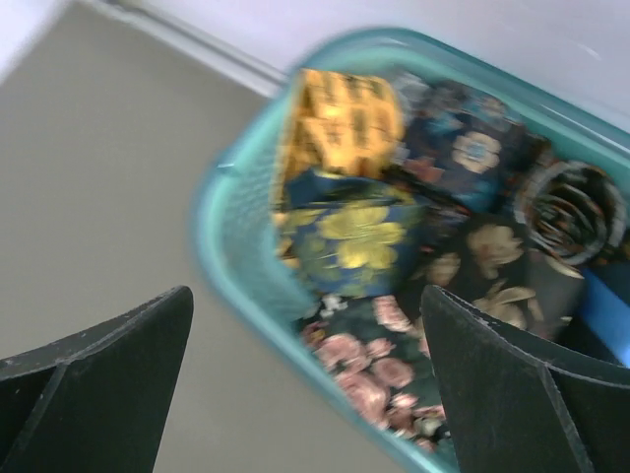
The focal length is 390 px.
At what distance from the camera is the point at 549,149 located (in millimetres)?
255

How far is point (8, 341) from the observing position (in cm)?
39.2

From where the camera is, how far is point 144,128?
0.43 meters

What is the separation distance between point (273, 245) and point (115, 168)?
0.21 meters

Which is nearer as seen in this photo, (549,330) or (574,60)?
(549,330)

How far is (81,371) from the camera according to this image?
0.253 ft

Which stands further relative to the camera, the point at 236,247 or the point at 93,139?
the point at 93,139

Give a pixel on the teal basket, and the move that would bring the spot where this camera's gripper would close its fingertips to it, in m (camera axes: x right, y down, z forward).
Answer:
[221, 246], offset (-0.065, -0.015, 0.136)

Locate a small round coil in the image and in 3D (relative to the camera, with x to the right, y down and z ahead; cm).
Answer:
(572, 213), at (16.9, -1.7, 25.0)

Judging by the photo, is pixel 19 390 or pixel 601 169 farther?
pixel 601 169

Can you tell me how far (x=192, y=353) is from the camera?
35.7 centimetres

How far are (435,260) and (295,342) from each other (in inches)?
4.03

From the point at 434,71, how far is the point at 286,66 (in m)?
0.19

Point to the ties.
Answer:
(394, 295)

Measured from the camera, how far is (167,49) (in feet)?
1.47

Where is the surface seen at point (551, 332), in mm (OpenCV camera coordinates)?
(128, 50, 206)

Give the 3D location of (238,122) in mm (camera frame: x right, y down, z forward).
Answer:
(-80, -124, 407)

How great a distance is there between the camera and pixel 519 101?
0.25 m

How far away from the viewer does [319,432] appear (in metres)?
0.32

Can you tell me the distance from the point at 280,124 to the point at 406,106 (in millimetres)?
100
